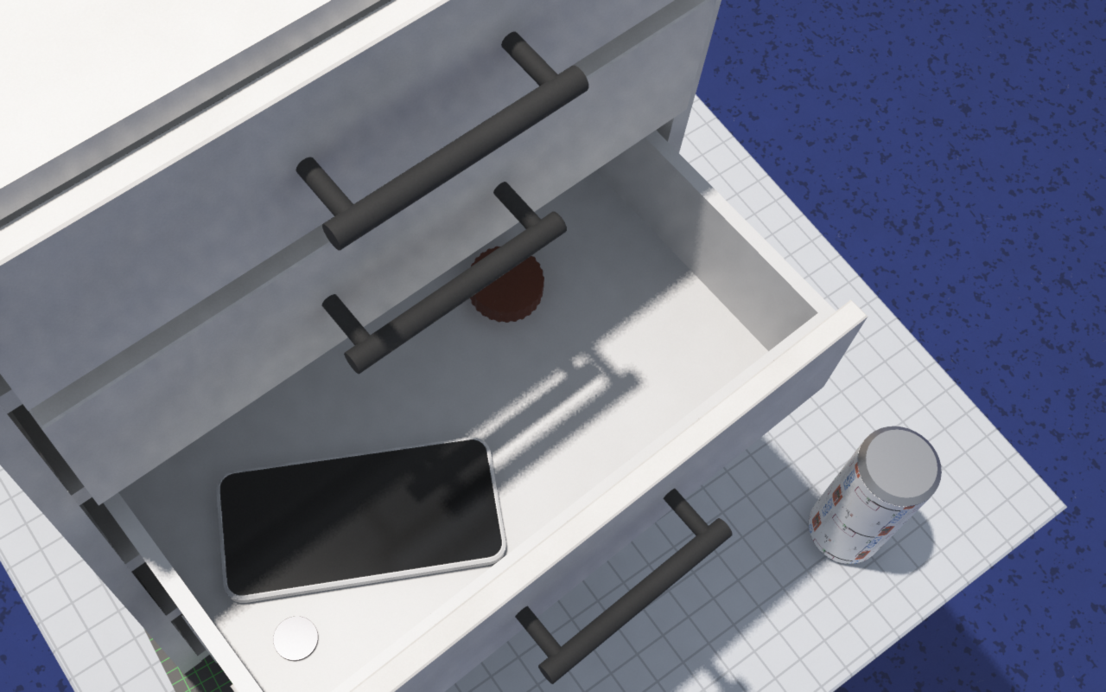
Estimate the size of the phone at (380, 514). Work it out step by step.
Physical size ≈ 14.1 cm
Opposite edges: (221, 539), (497, 497)
Apparent size = √((497 - 221)² + (539 - 497)²) = 279 px
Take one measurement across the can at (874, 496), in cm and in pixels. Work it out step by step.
Physical size ≈ 5.2 cm
Opposite edges: (844, 466), (902, 524)
Apparent size = √((902 - 844)² + (524 - 466)²) = 82 px
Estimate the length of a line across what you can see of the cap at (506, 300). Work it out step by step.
Physical size ≈ 4.0 cm
Opposite edges: (485, 316), (543, 276)
Apparent size = √((543 - 485)² + (316 - 276)²) = 70 px
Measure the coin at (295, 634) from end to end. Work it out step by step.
Physical size ≈ 2.1 cm
Opposite edges: (295, 616), (295, 660)
Apparent size = 660 - 616 = 44 px
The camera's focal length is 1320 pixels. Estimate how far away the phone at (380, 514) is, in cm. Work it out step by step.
Distance = focal length × physical size / apparent size = 1320 × 14.1 / 279 = 66.7 cm
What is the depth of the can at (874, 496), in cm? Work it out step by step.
Distance = focal length × physical size / apparent size = 1320 × 5.2 / 82 = 83.7 cm
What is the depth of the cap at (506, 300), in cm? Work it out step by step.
Distance = focal length × physical size / apparent size = 1320 × 4.0 / 70 = 75.4 cm
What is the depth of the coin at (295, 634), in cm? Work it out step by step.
Distance = focal length × physical size / apparent size = 1320 × 2.1 / 44 = 63.0 cm
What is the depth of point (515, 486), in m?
0.694
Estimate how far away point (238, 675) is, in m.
0.574
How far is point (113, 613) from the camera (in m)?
0.876
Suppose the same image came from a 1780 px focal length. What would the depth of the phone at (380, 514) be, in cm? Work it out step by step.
Distance = focal length × physical size / apparent size = 1780 × 14.1 / 279 = 90.0 cm
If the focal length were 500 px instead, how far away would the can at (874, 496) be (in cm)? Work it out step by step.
Distance = focal length × physical size / apparent size = 500 × 5.2 / 82 = 31.7 cm
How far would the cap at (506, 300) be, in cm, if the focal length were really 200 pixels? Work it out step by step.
Distance = focal length × physical size / apparent size = 200 × 4.0 / 70 = 11.4 cm
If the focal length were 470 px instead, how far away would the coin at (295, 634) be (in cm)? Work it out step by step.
Distance = focal length × physical size / apparent size = 470 × 2.1 / 44 = 22.4 cm
